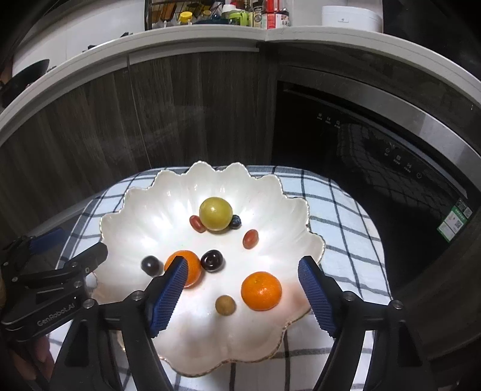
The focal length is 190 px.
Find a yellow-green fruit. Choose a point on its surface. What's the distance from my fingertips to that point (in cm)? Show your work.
Where the fingertips would meet: at (244, 258), depth ≈ 12.9 cm
Yellow-green fruit: at (216, 212), depth ≈ 24.7 cm
Ahead = object depth − fingertip depth = 24.7 − 12.9 = 11.8 cm
Right of the fingertips ≈ -3.7 cm
Down from the fingertips ≈ -3.0 cm
Total distance = √(ahead² + right² + down²) = √(11.8² + (-3.7)² + (-3.0)²) = 12.7 cm
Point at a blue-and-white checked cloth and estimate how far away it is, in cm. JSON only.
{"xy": [353, 258], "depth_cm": 23.5}
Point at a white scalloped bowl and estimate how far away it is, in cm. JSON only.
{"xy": [199, 340], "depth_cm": 15.9}
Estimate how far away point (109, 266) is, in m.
0.18
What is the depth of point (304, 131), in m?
0.46
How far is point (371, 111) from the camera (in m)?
0.27
